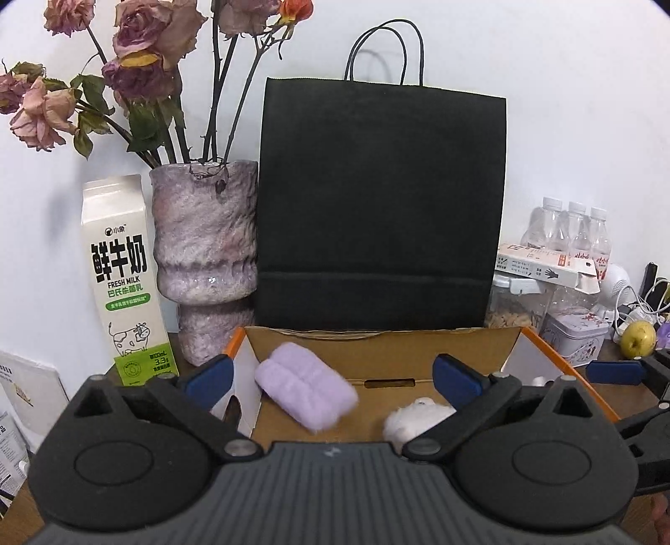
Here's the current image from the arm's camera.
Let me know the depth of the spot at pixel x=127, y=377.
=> 28.8cm, roughly.
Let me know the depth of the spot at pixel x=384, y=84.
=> 26.4cm, roughly.
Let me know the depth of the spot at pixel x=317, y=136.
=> 27.8cm, roughly.
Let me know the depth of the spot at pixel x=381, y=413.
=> 29.5cm, roughly.
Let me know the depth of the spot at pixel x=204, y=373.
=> 11.4cm, roughly.
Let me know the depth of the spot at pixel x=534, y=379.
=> 28.1cm, roughly.
